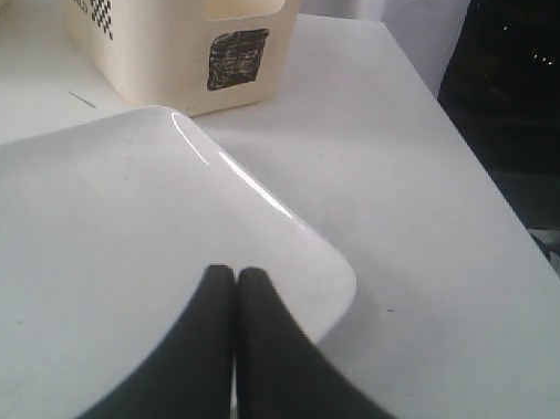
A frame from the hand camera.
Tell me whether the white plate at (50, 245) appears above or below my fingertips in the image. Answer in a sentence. In the image, the white plate at (50, 245) is above the fingertips.
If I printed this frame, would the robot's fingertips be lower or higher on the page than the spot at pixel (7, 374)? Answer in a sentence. In the frame, the robot's fingertips appear higher than the spot at pixel (7, 374).
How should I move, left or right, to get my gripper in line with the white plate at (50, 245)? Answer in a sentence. With respect to the fingers, the white plate at (50, 245) is located on the left.
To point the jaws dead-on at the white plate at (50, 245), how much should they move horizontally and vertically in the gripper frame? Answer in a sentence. The sideways and vertical offset from the gripper's axis to the white plate at (50, 245) is 4.6 inches to the left and 3.9 inches down.
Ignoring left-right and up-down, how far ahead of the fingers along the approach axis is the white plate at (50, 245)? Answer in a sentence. In the gripper's forward direction, the gap from the tips to the white plate at (50, 245) measures 8.0 inches.
